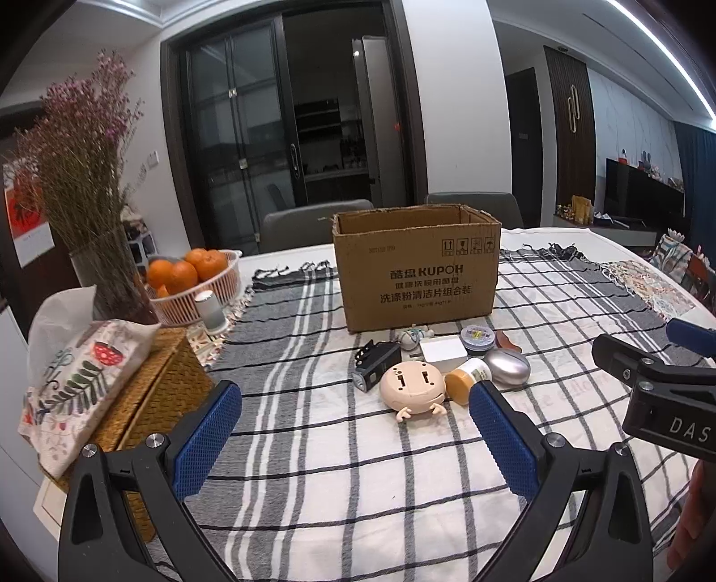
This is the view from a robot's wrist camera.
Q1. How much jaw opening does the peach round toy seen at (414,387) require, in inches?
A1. 2.7

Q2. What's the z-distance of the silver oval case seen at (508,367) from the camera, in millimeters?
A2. 277

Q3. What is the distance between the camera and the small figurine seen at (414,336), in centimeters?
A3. 35.8

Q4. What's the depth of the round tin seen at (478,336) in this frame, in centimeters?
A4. 34.2

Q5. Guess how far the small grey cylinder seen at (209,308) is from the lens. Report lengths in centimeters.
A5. 43.8

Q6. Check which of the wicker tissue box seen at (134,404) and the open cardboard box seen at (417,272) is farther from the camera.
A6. open cardboard box

